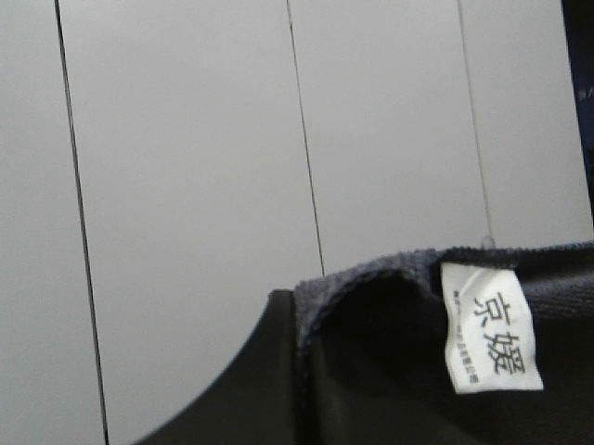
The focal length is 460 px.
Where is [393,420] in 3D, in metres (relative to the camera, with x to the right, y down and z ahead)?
(0.014, 0.030, 0.064)

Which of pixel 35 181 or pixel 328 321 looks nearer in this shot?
pixel 328 321

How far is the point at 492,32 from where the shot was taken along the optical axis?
71.0cm

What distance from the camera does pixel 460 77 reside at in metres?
0.686

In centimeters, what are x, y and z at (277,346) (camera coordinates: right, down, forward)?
(-0.3, 2.7, 8.7)

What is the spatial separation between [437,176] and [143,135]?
408mm

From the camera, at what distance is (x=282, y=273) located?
0.568 m

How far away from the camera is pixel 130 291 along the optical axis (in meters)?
0.500

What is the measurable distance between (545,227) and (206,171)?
55.1cm

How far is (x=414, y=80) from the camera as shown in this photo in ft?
2.148

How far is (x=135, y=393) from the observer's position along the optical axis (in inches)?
19.57

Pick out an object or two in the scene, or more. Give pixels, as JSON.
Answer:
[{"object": "white sewn label", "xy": [489, 327]}]

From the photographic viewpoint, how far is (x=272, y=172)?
1.862ft

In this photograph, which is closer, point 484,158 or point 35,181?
point 35,181

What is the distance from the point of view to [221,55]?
0.546 metres

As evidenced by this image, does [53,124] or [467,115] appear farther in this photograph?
[467,115]

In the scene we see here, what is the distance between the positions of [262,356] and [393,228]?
569 mm

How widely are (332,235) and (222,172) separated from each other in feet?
0.544
